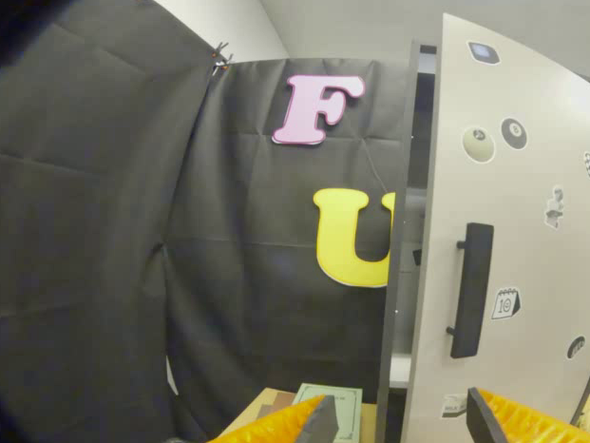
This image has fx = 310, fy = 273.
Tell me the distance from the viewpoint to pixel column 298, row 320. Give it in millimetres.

I'd estimate 903 mm.

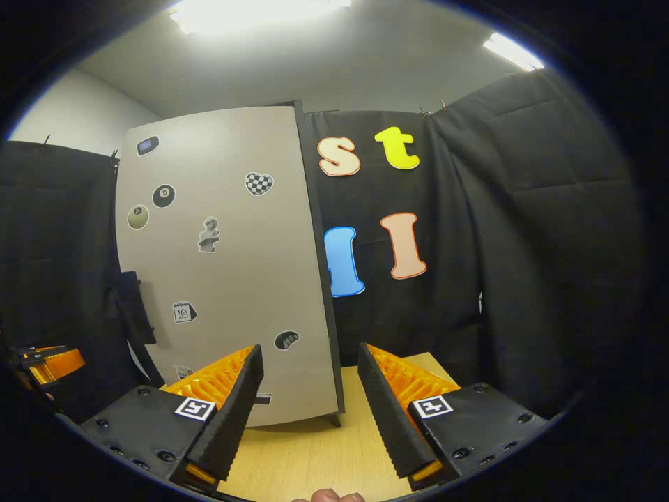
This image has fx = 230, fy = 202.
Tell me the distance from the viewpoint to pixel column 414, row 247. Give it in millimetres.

I'd estimate 951 mm.

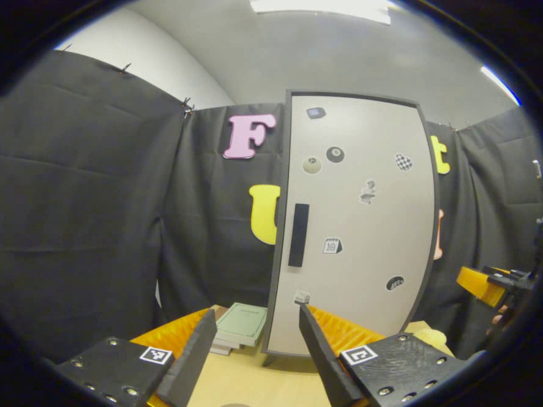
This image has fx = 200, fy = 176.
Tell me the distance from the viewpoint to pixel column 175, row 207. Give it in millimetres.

I'd estimate 1019 mm.

